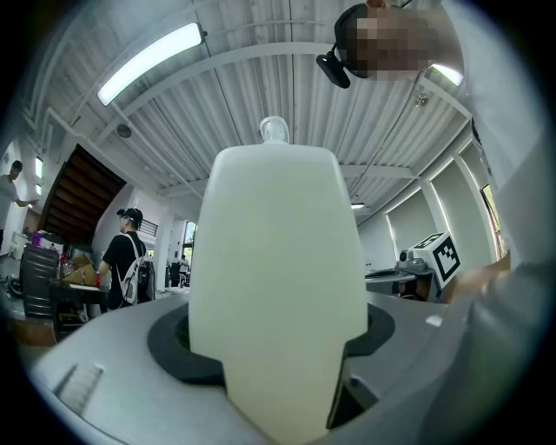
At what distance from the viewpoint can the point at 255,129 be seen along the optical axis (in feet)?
4.86

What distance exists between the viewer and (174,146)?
4.829 ft

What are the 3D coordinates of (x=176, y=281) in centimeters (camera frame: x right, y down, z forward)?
(-311.3, 185.5, 321.5)

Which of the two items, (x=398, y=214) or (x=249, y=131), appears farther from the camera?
(x=398, y=214)

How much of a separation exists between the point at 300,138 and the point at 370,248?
441.9cm

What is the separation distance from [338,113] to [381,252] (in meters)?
4.28

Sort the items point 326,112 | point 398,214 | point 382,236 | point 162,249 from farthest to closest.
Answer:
point 382,236 → point 398,214 → point 162,249 → point 326,112

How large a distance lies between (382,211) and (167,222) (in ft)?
19.56

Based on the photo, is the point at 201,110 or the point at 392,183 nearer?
the point at 201,110

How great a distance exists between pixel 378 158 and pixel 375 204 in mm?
2118

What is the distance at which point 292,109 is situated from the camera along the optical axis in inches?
49.14

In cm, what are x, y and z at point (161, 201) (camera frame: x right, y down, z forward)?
(-248.8, -41.6, 222.1)

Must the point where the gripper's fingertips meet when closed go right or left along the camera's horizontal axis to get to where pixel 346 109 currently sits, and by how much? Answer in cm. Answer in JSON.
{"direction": "right", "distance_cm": 82.8}

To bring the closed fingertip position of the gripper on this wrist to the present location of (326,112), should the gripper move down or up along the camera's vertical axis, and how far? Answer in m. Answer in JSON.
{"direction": "up", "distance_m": 1.387}

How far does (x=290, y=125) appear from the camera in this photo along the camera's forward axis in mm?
1464

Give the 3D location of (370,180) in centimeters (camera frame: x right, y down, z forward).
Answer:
(207.3, -91.2, 253.2)

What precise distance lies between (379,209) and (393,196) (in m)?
1.02

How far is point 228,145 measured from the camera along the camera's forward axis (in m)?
1.66

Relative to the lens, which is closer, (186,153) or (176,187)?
(186,153)

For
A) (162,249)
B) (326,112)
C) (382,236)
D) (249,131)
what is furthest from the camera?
(382,236)

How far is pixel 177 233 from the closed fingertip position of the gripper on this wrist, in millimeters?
7434

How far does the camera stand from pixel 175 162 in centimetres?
176.4

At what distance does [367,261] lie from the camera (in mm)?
4173

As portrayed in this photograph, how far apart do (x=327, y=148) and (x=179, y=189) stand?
2.85 m

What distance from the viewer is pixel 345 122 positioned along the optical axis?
54.43 inches

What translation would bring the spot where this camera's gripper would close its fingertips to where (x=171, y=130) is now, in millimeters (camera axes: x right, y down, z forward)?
(-1406, -1234, 1116)

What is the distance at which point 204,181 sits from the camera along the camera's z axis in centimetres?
222.6
